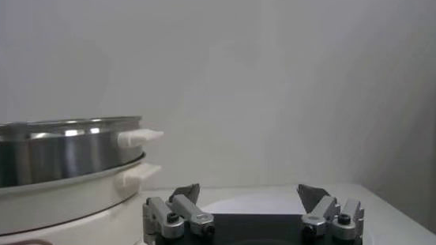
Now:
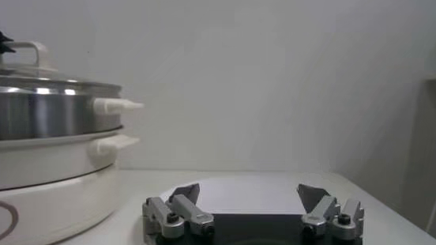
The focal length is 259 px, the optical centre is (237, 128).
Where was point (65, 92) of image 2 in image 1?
[91, 131]
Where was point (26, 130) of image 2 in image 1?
[58, 171]
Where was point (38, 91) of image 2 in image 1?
[66, 133]
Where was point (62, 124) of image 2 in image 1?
[90, 162]
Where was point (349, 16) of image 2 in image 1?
[360, 25]
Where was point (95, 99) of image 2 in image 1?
[119, 134]
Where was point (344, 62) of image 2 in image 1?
[358, 72]
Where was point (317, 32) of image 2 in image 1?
[329, 44]
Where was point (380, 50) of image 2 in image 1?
[394, 58]
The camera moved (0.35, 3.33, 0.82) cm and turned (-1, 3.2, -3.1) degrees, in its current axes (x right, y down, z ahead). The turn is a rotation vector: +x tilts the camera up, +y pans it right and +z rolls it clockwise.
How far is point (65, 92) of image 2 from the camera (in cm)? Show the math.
Match in image 1: (91, 131)
Lens distortion: small
Without the rotation = (91, 131) rotated by (1, -3.2, 3.1) degrees = (71, 118)
Disparity in y = 118 - 92 = 26 px
Pixels from centre = 118 - 128 = -10 px
Depth = (focal length * move down - pixels from centre * move ahead) / disparity = (259 * 3.33 - (-10) * 0.82) / 26 = (862.47 - (-8.2)) / 26 = 870.67 / 26 = 33.5 cm
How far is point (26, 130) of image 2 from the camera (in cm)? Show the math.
Match in image 1: (58, 171)
Lens distortion: small
Without the rotation = (58, 171) rotated by (1, -3.2, 3.1) degrees = (34, 158)
Disparity in y = 158 - 130 = 28 px
Pixels from centre = 158 - 128 = 30 px
Depth = (focal length * move down - pixels from centre * move ahead) / disparity = (259 * 3.33 - 30 * 0.82) / 28 = (862.47 - 24.6) / 28 = 837.87 / 28 = 29.9 cm
